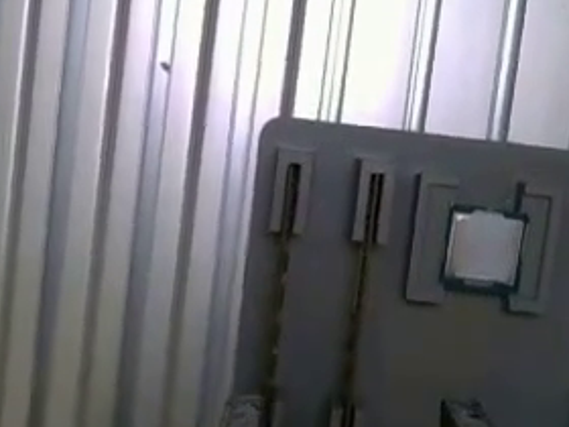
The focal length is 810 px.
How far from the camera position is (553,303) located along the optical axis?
370 millimetres

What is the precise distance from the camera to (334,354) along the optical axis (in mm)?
371

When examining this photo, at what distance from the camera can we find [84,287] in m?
0.375

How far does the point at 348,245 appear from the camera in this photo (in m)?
0.365

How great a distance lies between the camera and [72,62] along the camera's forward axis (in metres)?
0.368

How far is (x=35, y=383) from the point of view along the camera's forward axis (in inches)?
14.97

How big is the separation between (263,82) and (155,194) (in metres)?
0.072

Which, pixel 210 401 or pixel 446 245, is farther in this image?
pixel 210 401

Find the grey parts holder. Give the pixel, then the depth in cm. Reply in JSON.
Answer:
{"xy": [456, 362], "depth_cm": 37.3}

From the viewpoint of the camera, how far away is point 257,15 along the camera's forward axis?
0.365 metres

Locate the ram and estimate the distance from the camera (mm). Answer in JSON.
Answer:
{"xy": [358, 316], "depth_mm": 366}

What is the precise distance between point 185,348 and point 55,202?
0.091m

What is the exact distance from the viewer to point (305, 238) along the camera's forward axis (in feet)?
1.196

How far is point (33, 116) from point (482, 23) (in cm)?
21.0

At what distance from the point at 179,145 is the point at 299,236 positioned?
0.069m

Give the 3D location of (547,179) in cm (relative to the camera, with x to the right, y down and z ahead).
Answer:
(12.0, -1.5, 36.3)

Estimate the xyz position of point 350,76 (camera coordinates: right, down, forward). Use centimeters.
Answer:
(3.0, -6.3, 36.8)
